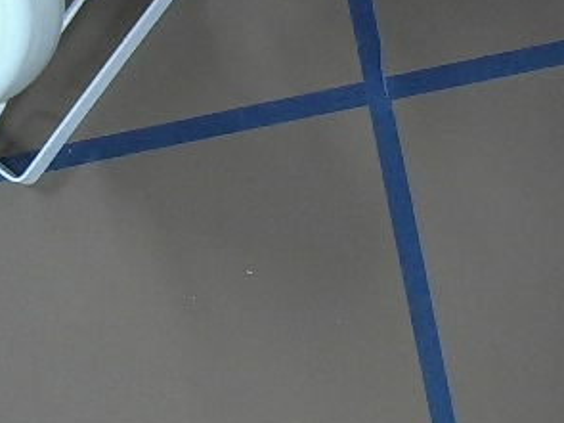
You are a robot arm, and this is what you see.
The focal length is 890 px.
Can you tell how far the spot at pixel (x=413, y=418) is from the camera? 37 cm
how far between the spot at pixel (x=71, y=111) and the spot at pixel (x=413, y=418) 19 cm
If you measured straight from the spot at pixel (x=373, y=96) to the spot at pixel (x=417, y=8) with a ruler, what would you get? 4 cm
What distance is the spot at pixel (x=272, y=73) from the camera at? 38 cm
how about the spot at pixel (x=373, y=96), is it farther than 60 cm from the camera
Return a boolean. False
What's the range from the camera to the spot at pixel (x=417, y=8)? 37 cm
